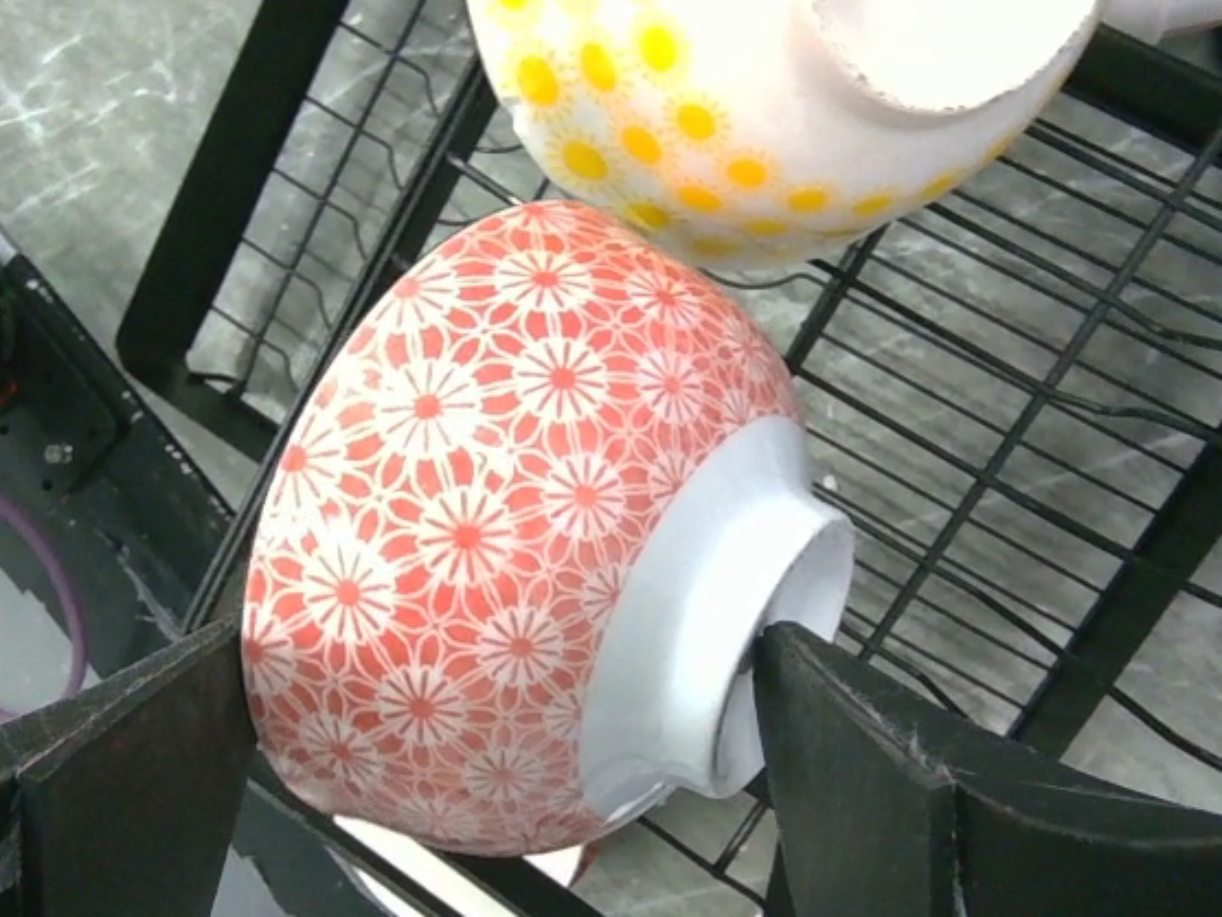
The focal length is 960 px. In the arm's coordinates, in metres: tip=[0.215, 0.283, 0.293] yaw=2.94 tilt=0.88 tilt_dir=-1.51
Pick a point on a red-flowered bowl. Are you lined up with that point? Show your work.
Red-flowered bowl: at (547, 527)
Spot straight below the gripper: (511, 637)
Offset right in the image: about 0.014 m
Offset up in the image: about 0.018 m
Image right, in the arm's axes = (cos(yaw), sin(yaw)) = (cos(2.94), sin(2.94)) = (-0.980, 0.200)
Image up, in the arm's axes = (-sin(yaw), cos(yaw)) = (-0.200, -0.980)
Move = offset right * image right + offset up * image up = 0.014 * (-0.980, 0.200) + 0.018 * (-0.200, -0.980) = (-0.017, -0.015) m
New position = tip + move = (0.215, 0.283) + (-0.017, -0.015) = (0.198, 0.268) m
Length of the move = sqrt((-0.017)^2 + (-0.015)^2) = 0.023 m
Lined up (within 0.02 m)? 0.023 >= 0.02, so no
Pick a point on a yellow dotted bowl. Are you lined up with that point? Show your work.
Yellow dotted bowl: at (760, 121)
Spot straight below the gripper: (511, 637)
Offset right in the image: about 0.037 m
Offset up in the image: about 0.079 m
Image right, in the arm's axes = (cos(yaw), sin(yaw)) = (cos(2.94), sin(2.94)) = (-0.980, 0.200)
Image up, in the arm's axes = (-sin(yaw), cos(yaw)) = (-0.200, -0.980)
Move = offset right * image right + offset up * image up = 0.037 * (-0.980, 0.200) + 0.079 * (-0.200, -0.980) = (-0.052, -0.070) m
New position = tip + move = (0.215, 0.283) + (-0.052, -0.070) = (0.163, 0.213) m
Length of the move = sqrt((-0.052)^2 + (-0.070)^2) = 0.087 m
Lined up (within 0.02 m)? 0.087 >= 0.02, so no
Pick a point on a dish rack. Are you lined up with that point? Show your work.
Dish rack: at (1122, 358)
Spot straight below the gripper: (511, 637)
Offset right in the image: about 0.154 m
Offset up in the image: about 0.074 m
Image right, in the arm's axes = (cos(yaw), sin(yaw)) = (cos(2.94), sin(2.94)) = (-0.980, 0.200)
Image up, in the arm's axes = (-sin(yaw), cos(yaw)) = (-0.200, -0.980)
Move = offset right * image right + offset up * image up = 0.154 * (-0.980, 0.200) + 0.074 * (-0.200, -0.980) = (-0.166, -0.042) m
New position = tip + move = (0.215, 0.283) + (-0.166, -0.042) = (0.049, 0.241) m
Length of the move = sqrt((-0.166)^2 + (-0.042)^2) = 0.171 m
Lined up (within 0.02 m)? 0.171 >= 0.02, so no
